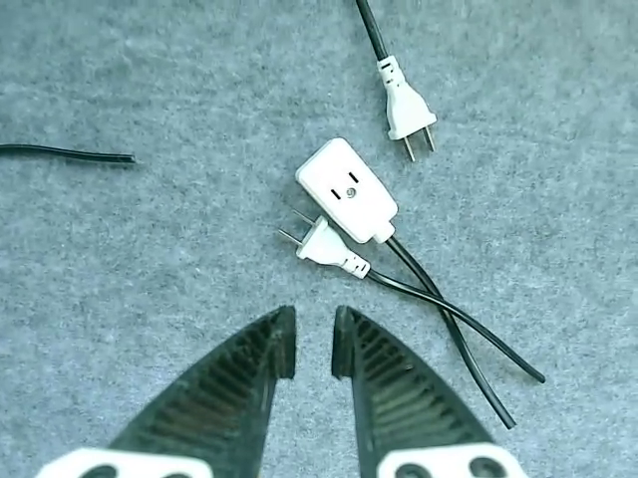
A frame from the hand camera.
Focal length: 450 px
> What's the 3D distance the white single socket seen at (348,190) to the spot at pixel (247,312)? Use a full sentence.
The actual distance between the white single socket seen at (348,190) and the spot at pixel (247,312) is close to 8.6cm.
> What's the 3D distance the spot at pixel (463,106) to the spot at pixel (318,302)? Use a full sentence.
The actual distance between the spot at pixel (463,106) and the spot at pixel (318,302) is close to 13.3cm.
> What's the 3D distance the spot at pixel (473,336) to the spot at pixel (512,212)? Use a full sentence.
The actual distance between the spot at pixel (473,336) and the spot at pixel (512,212) is close to 7.5cm.
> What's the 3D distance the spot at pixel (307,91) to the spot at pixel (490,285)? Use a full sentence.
The actual distance between the spot at pixel (307,91) and the spot at pixel (490,285) is close to 14.9cm.
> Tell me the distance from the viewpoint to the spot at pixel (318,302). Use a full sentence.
The spot at pixel (318,302) appears at a camera distance of 24.8cm.
